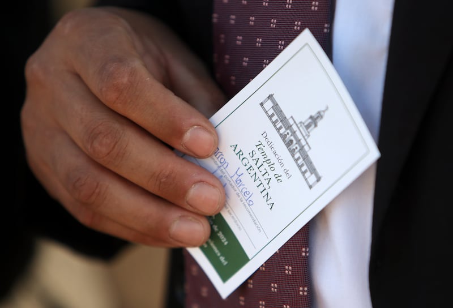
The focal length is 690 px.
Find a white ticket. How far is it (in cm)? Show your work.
Position in the image: (279, 158)
Opposite edges: (218, 290), (327, 56)
Span in pixels = √((327 - 218)² + (290 - 56)²) = 258 px
Physical span ≈ 10.5 cm
Depth = focal length · physical span / span in pixels = 690 · 10.5 / 258 = 28.1 cm
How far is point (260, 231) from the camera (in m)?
0.290
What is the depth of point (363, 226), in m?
0.290
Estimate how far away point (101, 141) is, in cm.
30.6
